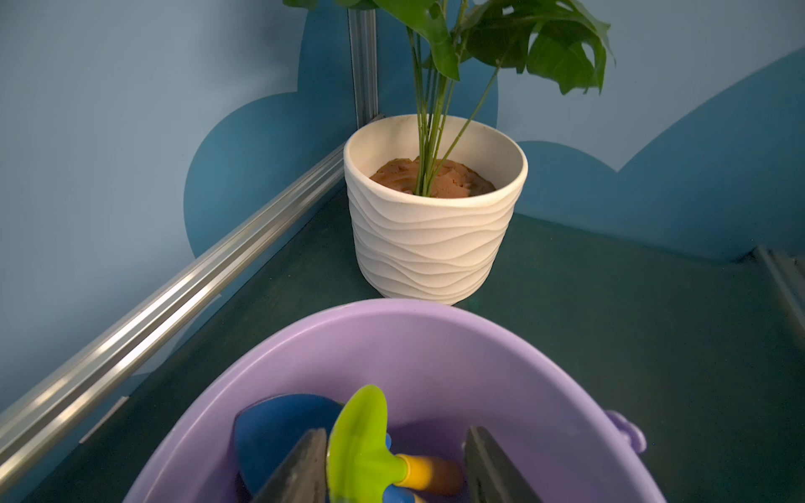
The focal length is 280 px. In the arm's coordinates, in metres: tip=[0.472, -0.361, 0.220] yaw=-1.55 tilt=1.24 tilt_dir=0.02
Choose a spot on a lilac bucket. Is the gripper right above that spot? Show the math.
Lilac bucket: at (435, 331)
Where the gripper would land: below the image
Gap right in the image ~ 0.021 m
Gap up in the image ~ 0.058 m
Image right, in the arm's axes = (cos(yaw), sin(yaw)) = (cos(-1.55), sin(-1.55)) = (0.021, -1.000)
Image up, in the arm's axes = (-sin(yaw), cos(yaw)) = (1.000, 0.021)
Move = gap right * image right + gap up * image up = 0.021 * (0.021, -1.000) + 0.058 * (1.000, 0.021) = (0.058, -0.020) m
Goal = tip + move = (0.472, -0.361) + (0.058, -0.020) = (0.530, -0.381) m
Length of the move = sqrt(0.058**2 + (-0.020)**2) = 0.061 m
Lined up (within 0.02 m)? 0.061 >= 0.02, so no
